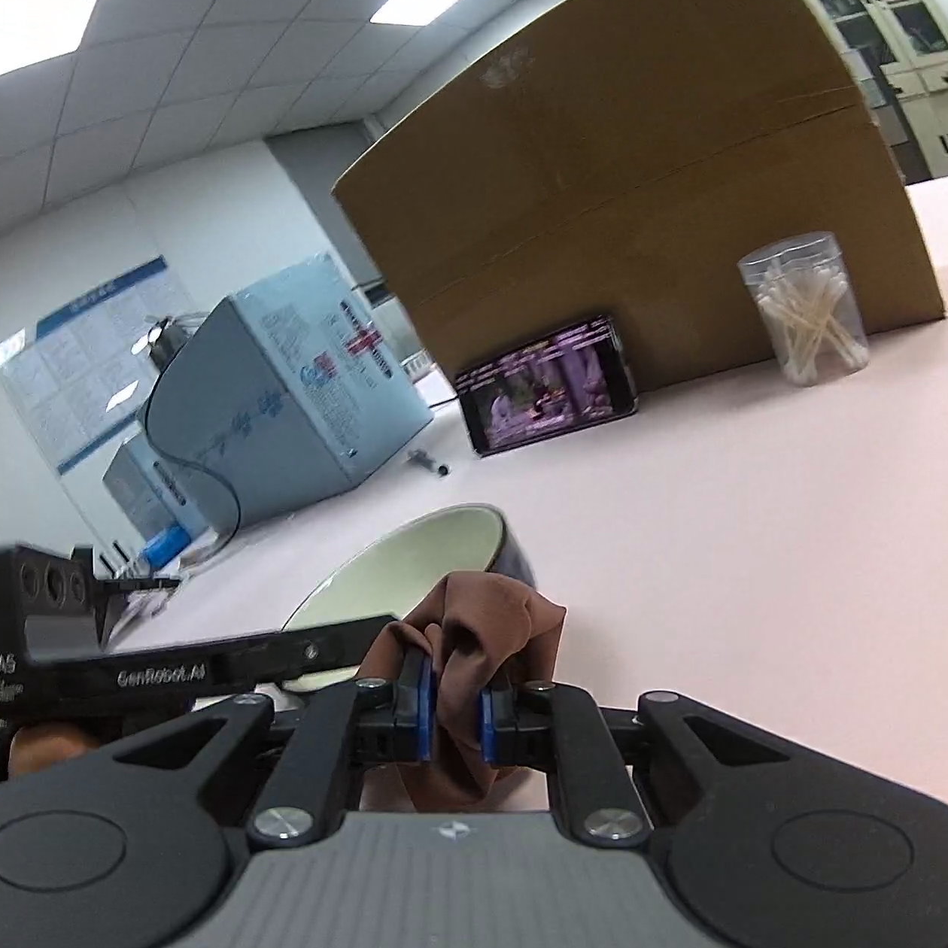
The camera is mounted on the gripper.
the blue carton located at (x=287, y=398) is the destination; in depth from the camera, the brown cloth located at (x=479, y=622) goes farther
Camera depth of the phone relative to the brown cloth located at (x=479, y=622): farther.
direction to move the large cardboard box located at (x=638, y=140) to reach the blue carton located at (x=287, y=398), left or right: left
